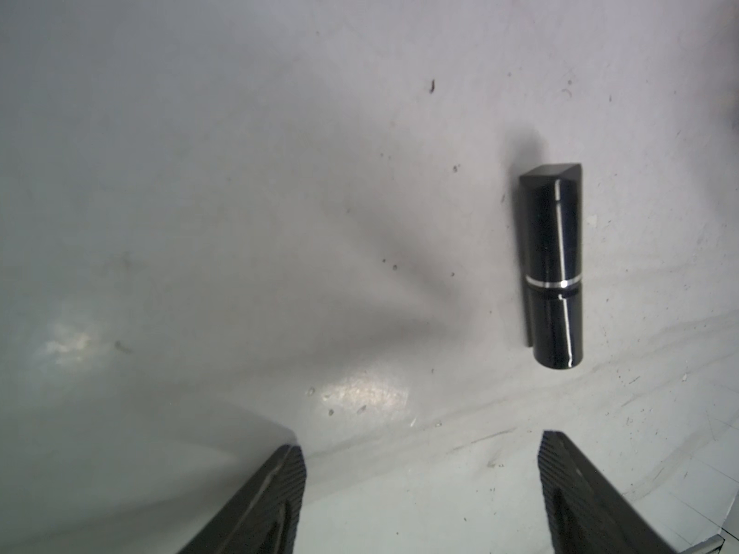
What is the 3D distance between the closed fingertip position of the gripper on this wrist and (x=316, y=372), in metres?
0.035

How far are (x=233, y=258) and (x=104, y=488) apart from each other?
0.059 meters

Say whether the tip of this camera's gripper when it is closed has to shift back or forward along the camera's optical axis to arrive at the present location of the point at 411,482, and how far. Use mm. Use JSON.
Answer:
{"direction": "forward", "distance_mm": 29}

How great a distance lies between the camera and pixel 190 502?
0.089 metres

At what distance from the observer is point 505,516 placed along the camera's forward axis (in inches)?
6.34

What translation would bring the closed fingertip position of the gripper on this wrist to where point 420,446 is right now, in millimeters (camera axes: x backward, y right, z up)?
(-26, 10, -11)

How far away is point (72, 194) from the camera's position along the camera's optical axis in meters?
0.064

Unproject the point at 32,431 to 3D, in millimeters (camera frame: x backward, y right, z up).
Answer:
(-72, -69, -30)

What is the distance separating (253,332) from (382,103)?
0.212 feet

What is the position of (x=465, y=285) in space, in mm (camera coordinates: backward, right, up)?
(-107, 35, -3)

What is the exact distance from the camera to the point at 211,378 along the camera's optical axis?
0.274ft

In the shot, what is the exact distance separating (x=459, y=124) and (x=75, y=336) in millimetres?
103

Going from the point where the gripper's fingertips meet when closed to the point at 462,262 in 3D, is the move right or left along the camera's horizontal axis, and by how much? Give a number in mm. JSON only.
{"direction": "right", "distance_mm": 21}

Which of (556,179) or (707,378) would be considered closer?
(556,179)

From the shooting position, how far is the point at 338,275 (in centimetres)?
8.9

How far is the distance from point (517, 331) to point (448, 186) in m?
0.069

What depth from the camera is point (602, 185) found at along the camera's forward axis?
0.121 m

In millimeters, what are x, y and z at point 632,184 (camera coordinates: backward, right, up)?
(-129, 119, 39)

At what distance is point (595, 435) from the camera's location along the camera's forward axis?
17.9 centimetres

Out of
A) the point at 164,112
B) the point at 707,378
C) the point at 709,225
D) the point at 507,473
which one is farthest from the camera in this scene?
the point at 707,378

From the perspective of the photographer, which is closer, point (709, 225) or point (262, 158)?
point (262, 158)

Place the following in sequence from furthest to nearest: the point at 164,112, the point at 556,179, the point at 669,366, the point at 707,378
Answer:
the point at 707,378, the point at 669,366, the point at 556,179, the point at 164,112

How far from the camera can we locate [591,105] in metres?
0.107

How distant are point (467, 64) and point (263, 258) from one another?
7.5cm

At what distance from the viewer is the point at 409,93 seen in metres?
0.082

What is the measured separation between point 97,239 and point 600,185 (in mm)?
161

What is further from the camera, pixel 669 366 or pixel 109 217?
pixel 669 366
